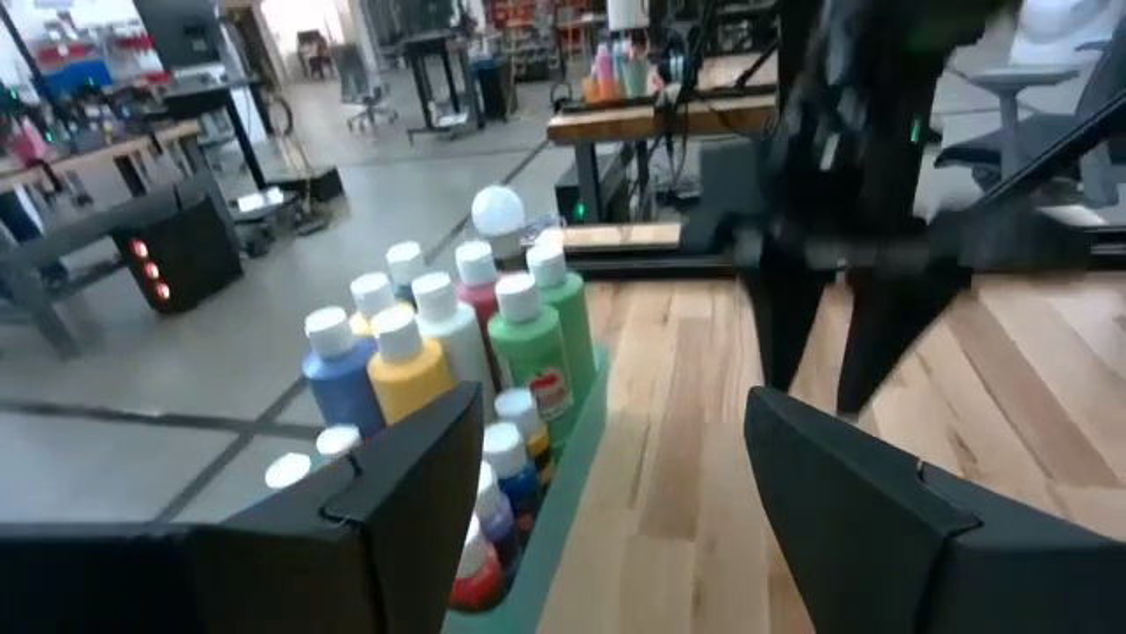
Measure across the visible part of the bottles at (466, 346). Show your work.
Physical size ≈ 9.7 cm
Edge pixels: (416, 279), (494, 384)
Size in pixels = √((494 - 416)² + (384 - 279)²) = 131 px
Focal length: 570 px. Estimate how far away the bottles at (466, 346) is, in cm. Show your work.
Depth = focal length · physical size / size in pixels = 570 · 9.7 / 131 = 42.2 cm
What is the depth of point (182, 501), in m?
1.76
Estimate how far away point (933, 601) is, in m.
0.06
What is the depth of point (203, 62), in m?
3.65
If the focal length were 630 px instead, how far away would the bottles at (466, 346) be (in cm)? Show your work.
Depth = focal length · physical size / size in pixels = 630 · 9.7 / 131 = 46.6 cm
